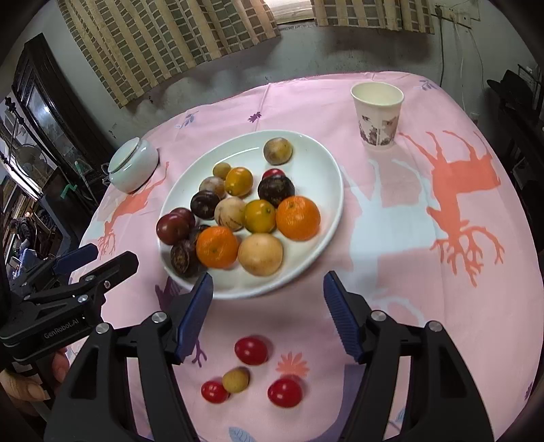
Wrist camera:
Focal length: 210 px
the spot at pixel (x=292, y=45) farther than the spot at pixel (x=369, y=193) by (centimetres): 40.6
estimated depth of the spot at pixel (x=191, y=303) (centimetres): 8.5
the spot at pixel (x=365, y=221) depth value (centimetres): 21.7
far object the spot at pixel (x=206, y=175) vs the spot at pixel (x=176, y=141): spot at pixel (x=176, y=141)
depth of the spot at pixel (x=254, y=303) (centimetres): 21.1
